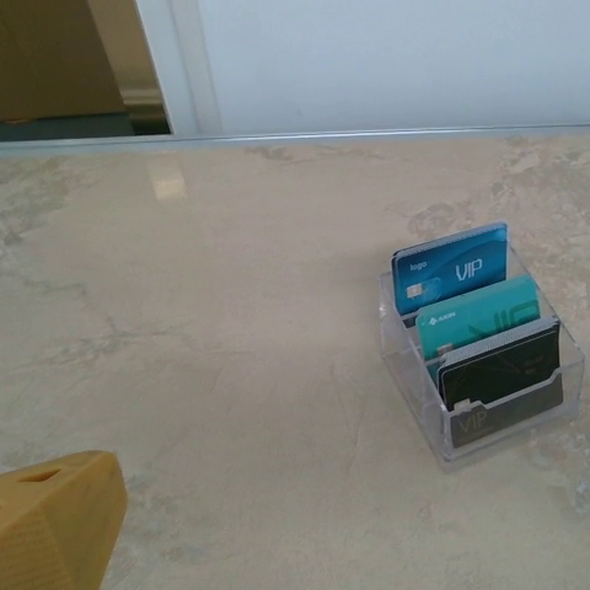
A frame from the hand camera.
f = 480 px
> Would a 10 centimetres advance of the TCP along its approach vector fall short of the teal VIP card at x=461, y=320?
Yes.
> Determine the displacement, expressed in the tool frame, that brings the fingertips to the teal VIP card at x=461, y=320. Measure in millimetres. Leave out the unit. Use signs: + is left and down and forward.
(-69, 80, 201)
